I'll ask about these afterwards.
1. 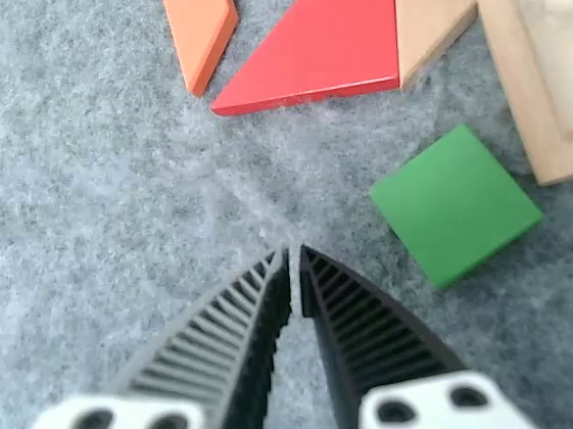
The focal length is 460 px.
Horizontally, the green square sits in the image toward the right.
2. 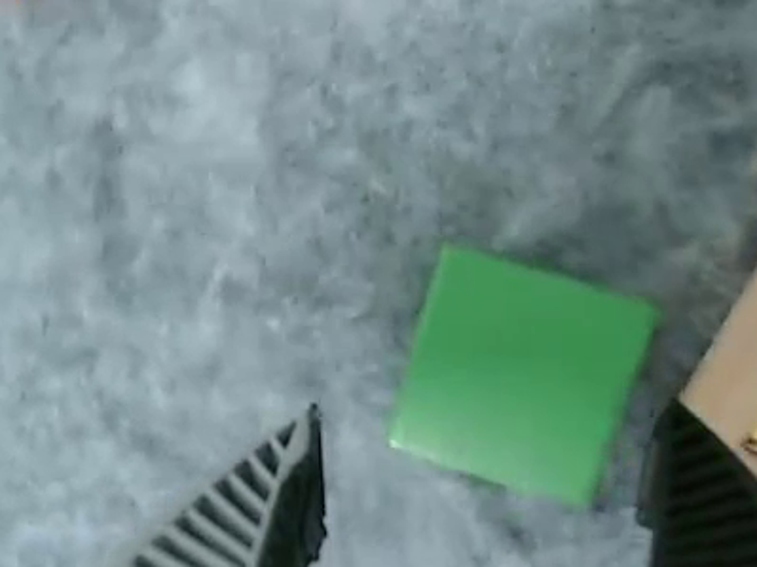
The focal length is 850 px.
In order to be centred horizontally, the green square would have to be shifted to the left.
